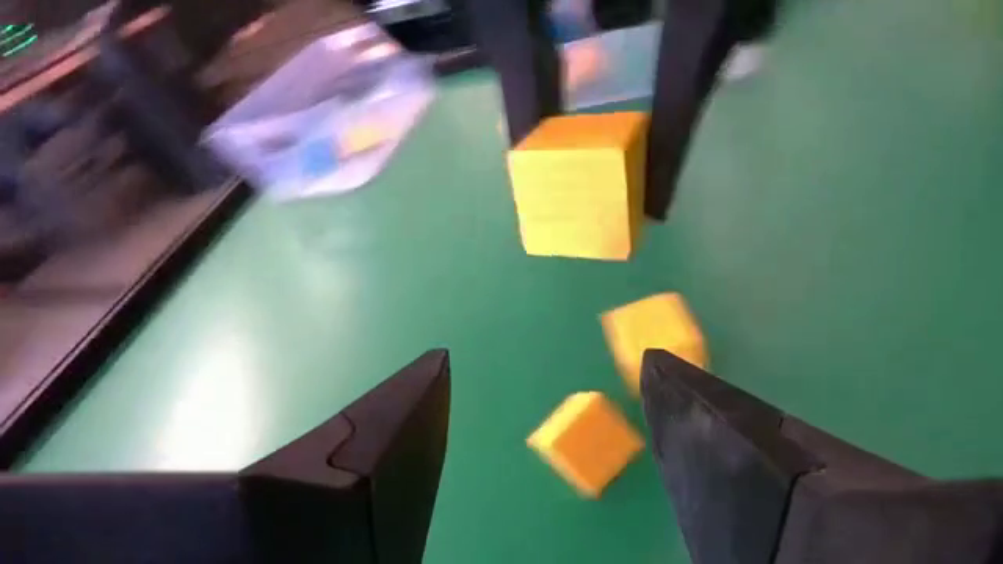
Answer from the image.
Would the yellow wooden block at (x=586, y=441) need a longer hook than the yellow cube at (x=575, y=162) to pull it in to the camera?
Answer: yes
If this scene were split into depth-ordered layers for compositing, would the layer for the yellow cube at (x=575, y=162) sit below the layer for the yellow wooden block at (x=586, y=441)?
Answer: no
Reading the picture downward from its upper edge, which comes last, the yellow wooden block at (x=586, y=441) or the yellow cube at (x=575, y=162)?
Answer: the yellow wooden block
